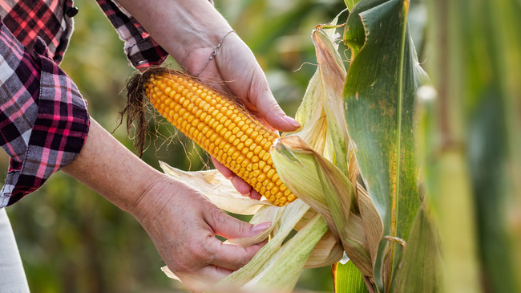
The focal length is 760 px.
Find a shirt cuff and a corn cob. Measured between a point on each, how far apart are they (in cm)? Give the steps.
Shirt cuff: pixel (48, 132), depth ≈ 69.6 cm
Corn cob: pixel (220, 129), depth ≈ 75.9 cm
Difference in the image plane ≈ 15.8 cm
Depth difference = 75.9 - 69.6 = 6.3 cm
Straight-line distance = sqrt(difference in the image plane^2 + depth difference^2) = sqrt(15.8^2 + 6.3^2) = 17.0 cm
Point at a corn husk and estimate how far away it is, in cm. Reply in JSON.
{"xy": [242, 272], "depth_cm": 69.1}
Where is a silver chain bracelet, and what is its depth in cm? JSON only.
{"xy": [215, 51], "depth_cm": 84.4}
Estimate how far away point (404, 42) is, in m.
0.639
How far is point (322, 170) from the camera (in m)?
0.672
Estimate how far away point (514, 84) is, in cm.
41.0
